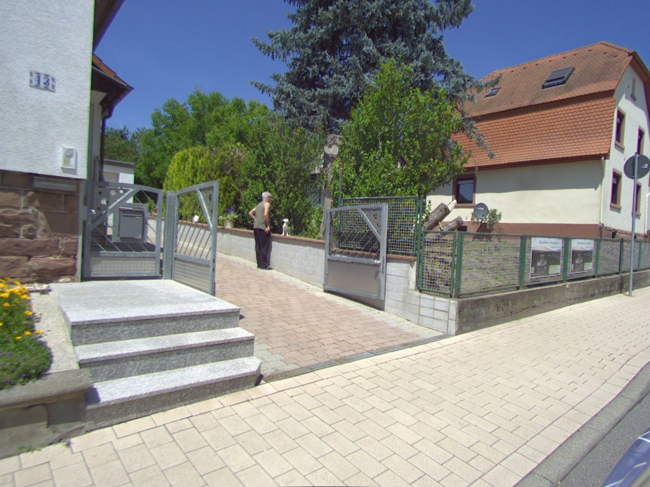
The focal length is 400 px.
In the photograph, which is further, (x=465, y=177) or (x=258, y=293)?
(x=465, y=177)

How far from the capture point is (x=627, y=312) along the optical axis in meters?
7.55

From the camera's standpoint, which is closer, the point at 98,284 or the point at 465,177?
the point at 98,284

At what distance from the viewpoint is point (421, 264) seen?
5.98m

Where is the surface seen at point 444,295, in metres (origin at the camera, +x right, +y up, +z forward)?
(1.66, -0.69, 5.60)

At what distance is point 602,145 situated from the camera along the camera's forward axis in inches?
673

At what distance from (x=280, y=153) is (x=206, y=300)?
5.17 metres

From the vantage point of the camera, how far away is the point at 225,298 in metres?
5.91

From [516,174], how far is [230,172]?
1487 centimetres

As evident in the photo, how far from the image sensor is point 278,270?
8573 millimetres

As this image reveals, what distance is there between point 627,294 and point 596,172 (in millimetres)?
9590

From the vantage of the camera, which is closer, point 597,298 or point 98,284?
point 98,284

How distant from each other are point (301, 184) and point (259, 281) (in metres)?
3.34

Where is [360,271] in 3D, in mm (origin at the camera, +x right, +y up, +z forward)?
(590, -444, 6633)

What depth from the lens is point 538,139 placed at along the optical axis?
1933 cm

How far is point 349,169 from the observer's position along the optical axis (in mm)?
7660

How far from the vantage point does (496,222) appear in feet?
67.8

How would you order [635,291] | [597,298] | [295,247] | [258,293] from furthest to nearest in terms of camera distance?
1. [635,291]
2. [597,298]
3. [295,247]
4. [258,293]

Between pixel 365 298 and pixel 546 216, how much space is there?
16.0m

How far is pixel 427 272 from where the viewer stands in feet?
19.7

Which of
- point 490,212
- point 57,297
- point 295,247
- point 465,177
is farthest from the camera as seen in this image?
point 465,177

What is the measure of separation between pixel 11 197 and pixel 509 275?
7512mm

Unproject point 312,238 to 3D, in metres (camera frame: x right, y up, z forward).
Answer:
(-0.27, 0.11, 8.53)
